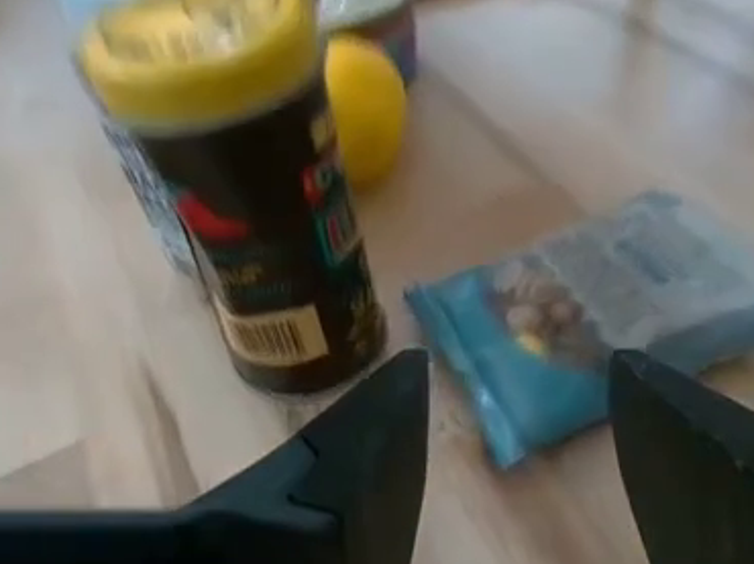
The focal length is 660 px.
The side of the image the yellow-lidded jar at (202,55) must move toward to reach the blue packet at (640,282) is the right.
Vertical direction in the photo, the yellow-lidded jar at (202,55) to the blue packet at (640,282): down.
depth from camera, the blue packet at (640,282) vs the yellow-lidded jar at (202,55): farther
